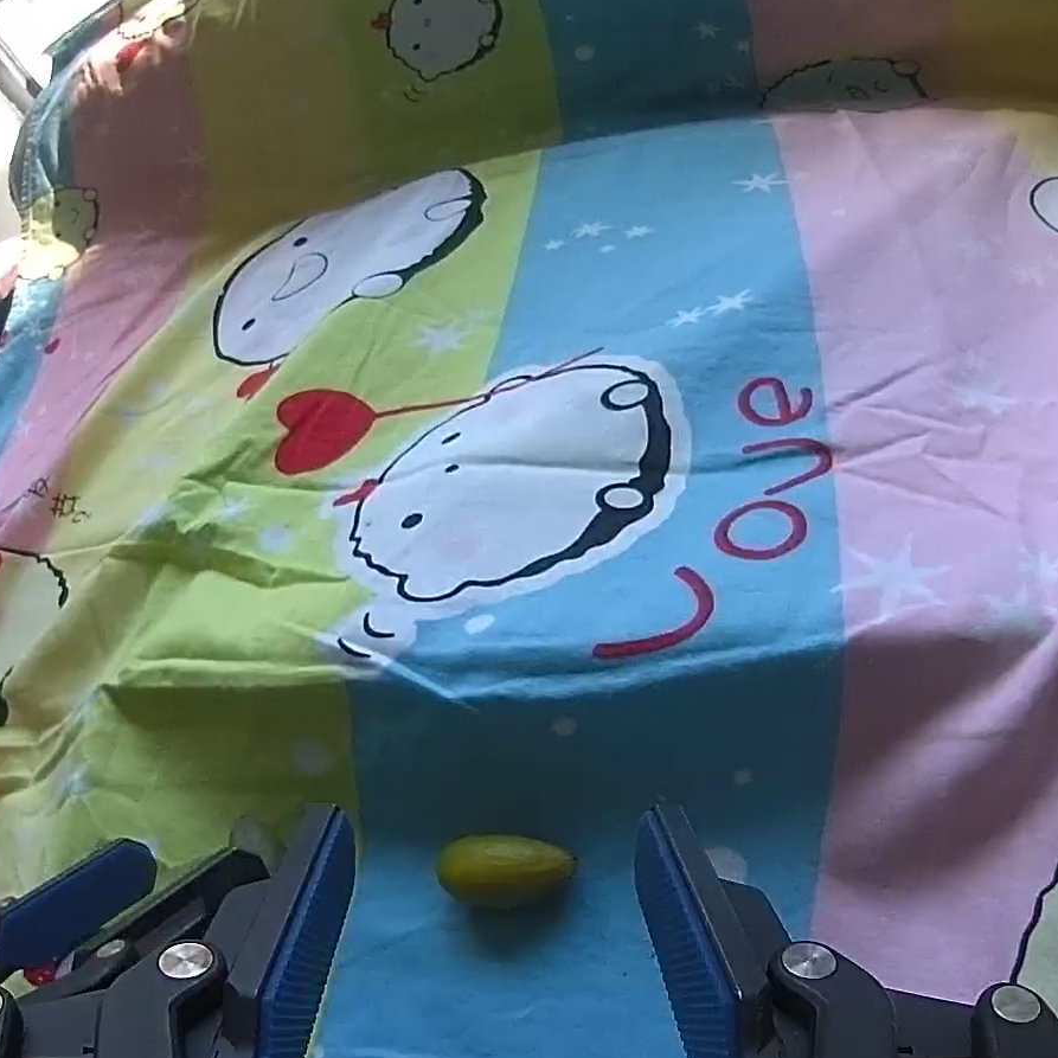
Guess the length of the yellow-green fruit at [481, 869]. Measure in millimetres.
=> Roughly 33 mm at its longest.
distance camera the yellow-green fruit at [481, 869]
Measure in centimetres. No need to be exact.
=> Depth: 16 cm.
